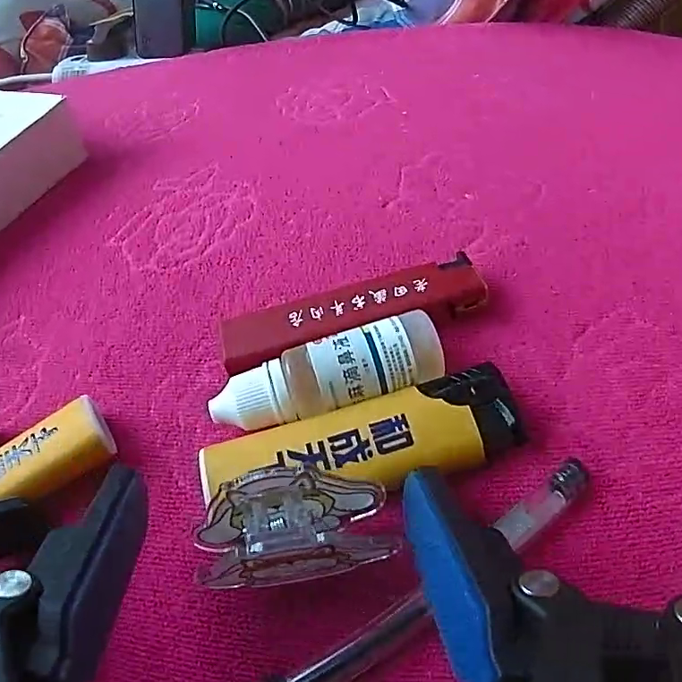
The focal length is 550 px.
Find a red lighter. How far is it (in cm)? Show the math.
Position in the image: (252, 337)
Endpoints: (222, 351), (479, 277)
Span in the image = √((479 - 222)² + (351 - 277)²) = 267 px
Actual span ≈ 7.7 cm
Depth = focal length × actual span / span in the image = 550 × 7.7 / 267 = 15.9 cm
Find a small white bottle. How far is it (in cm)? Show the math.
Position in the image: (392, 353)
Endpoints: (209, 412), (439, 339)
Span in the image = √((439 - 209)² + (412 - 339)²) = 241 px
Actual span ≈ 6.2 cm
Depth = focal length × actual span / span in the image = 550 × 6.2 / 241 = 14.1 cm
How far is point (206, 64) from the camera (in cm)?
34.2
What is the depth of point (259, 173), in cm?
23.4
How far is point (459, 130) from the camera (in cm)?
22.6
